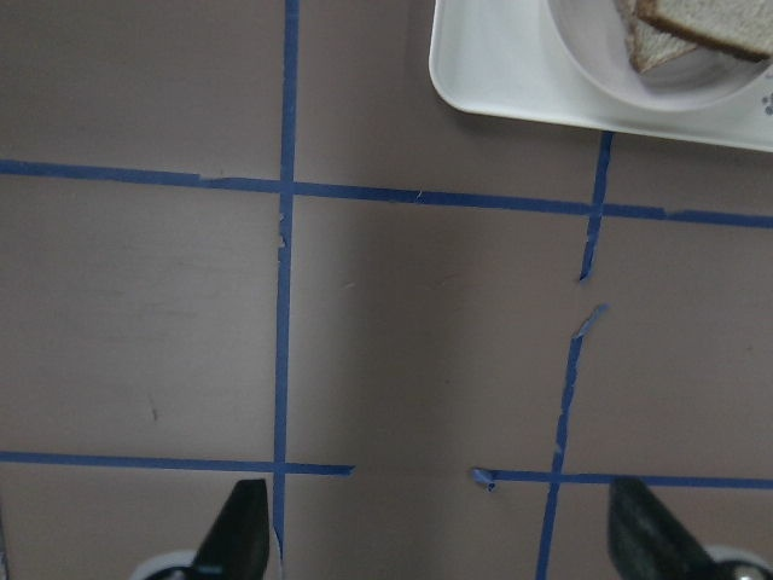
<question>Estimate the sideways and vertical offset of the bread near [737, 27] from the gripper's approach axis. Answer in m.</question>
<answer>Right 0.220 metres, up 0.211 metres</answer>
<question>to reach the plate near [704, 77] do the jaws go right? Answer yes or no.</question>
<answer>Yes</answer>
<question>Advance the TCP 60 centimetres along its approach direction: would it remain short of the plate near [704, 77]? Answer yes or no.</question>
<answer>No</answer>
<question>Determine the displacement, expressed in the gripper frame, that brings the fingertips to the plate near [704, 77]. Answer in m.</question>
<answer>Right 0.220 metres, up 0.188 metres, forward 0.270 metres</answer>
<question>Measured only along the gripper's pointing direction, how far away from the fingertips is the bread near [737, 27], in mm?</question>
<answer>232 millimetres</answer>
